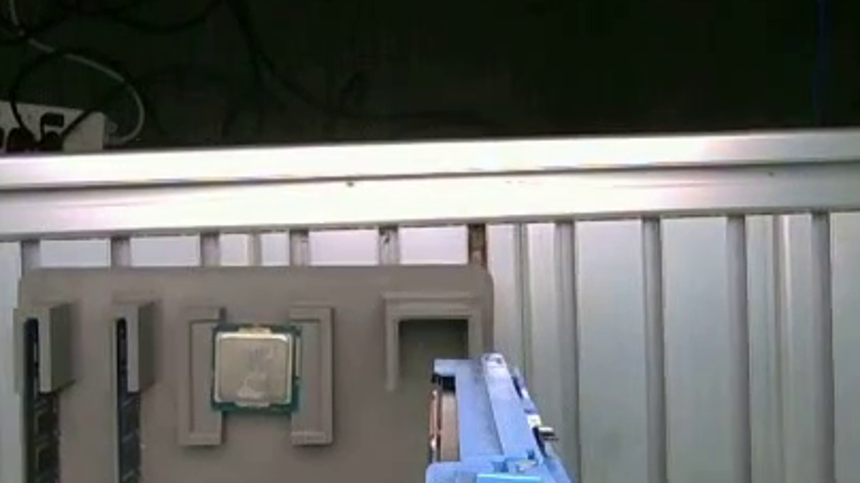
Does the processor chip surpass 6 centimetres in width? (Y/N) N
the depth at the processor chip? 36 centimetres
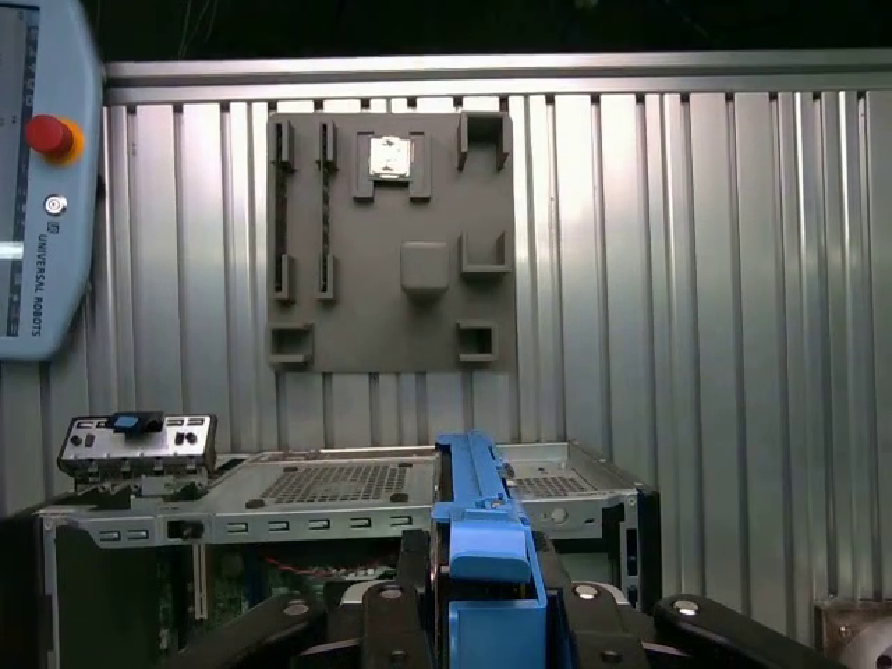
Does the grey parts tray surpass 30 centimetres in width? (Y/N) N
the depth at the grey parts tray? 46 centimetres
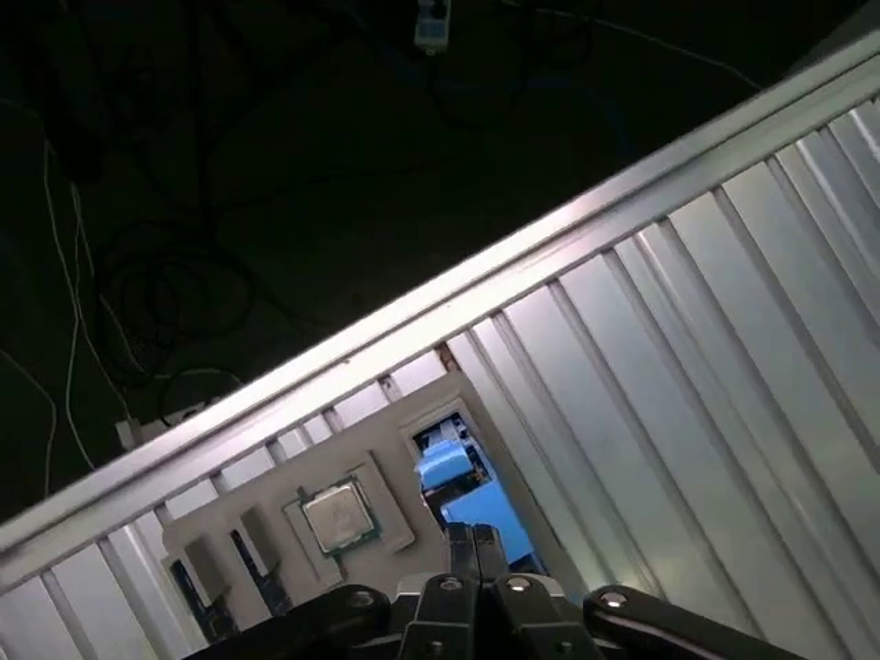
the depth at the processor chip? 31 centimetres
